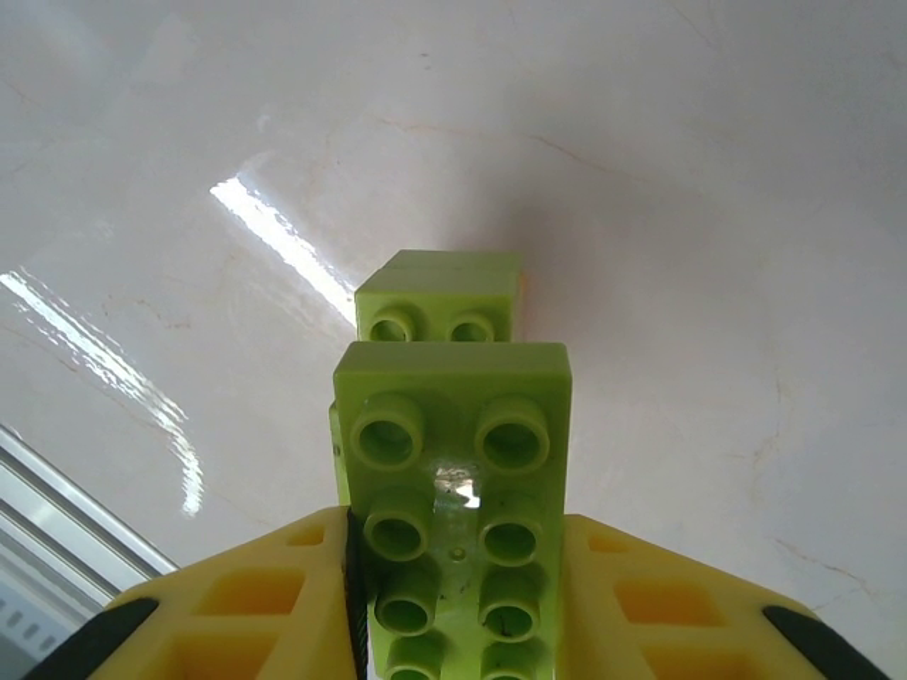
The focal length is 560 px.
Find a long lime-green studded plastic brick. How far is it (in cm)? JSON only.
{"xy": [455, 428], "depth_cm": 7.6}
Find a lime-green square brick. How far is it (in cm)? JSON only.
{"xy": [440, 296], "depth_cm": 10.7}
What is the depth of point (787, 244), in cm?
16.6
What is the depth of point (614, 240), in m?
0.174
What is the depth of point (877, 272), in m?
0.164
